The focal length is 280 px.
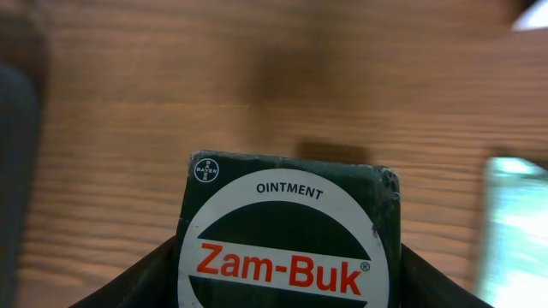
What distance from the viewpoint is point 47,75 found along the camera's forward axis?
21.6cm

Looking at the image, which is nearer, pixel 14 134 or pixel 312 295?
pixel 312 295

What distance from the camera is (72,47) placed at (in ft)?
0.707

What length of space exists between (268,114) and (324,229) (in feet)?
0.467

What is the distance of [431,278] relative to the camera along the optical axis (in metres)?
0.064

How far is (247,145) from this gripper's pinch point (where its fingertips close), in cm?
11.9

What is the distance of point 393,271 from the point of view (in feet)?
0.232

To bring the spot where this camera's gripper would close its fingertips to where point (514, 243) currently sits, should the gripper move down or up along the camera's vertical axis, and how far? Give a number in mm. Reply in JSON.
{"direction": "down", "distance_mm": 22}

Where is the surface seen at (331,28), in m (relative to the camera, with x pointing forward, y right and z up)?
(0.205, 0.042, 0.093)

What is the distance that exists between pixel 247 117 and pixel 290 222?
0.142 m

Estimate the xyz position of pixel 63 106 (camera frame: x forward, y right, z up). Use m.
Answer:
(0.215, -0.165, 0.038)

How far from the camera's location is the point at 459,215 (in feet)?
0.641

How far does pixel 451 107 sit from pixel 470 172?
4.8cm

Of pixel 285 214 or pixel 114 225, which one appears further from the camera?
pixel 114 225

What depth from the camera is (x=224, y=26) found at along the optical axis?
8.22 inches

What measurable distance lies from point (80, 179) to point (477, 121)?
298mm

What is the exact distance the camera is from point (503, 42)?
19.7 centimetres

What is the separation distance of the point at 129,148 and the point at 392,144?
196 millimetres

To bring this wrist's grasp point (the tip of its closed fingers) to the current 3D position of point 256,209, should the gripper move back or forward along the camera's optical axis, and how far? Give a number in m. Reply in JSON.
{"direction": "back", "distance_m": 0.019}

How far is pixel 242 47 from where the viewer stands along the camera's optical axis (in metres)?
0.208

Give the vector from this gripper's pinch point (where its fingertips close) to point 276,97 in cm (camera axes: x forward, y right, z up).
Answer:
(11.0, 0.1, 7.6)

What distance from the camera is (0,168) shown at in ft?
0.627

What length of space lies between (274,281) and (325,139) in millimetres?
144

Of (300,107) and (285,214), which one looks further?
(300,107)

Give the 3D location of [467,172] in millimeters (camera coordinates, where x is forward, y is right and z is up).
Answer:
(196, 137, -13)
